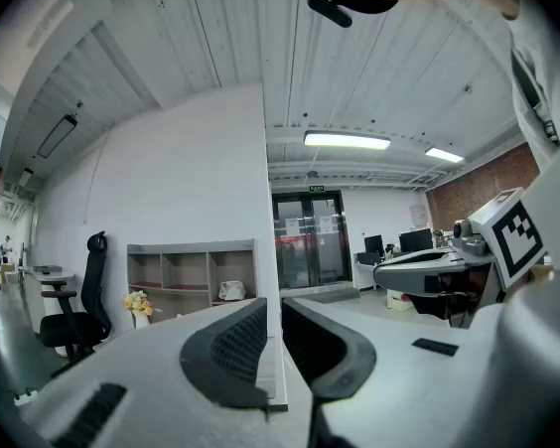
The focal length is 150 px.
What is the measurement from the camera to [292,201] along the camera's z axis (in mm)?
3738

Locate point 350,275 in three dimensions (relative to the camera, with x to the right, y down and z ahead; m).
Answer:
(1.726, 1.266, 3.412)

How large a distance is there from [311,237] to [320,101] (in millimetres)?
2771

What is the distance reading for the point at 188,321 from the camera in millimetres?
66

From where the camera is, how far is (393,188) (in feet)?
12.27

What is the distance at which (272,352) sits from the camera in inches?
24.65

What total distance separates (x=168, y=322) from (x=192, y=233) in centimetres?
95.6

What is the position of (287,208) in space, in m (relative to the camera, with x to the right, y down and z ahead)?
(0.185, -0.394, 3.688)

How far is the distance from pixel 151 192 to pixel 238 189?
27.90 inches

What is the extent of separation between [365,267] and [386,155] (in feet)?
7.81

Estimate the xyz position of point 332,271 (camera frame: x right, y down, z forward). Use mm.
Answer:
(1268, 1155, 3459)

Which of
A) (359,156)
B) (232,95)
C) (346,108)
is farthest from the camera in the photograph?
(359,156)

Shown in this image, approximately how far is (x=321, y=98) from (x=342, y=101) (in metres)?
0.27

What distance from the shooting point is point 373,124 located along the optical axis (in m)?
1.82

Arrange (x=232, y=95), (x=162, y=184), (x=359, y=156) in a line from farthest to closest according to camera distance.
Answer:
(x=359, y=156)
(x=232, y=95)
(x=162, y=184)

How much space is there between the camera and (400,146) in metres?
2.02

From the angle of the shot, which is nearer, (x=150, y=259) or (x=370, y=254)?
(x=150, y=259)

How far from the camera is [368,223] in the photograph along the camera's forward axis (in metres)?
3.57

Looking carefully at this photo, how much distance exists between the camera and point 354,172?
10.754 ft

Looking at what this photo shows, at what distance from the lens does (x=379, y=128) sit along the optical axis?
188.0 cm

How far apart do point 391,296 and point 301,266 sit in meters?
1.98

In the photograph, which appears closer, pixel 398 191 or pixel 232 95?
pixel 232 95

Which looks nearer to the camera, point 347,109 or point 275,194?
point 347,109
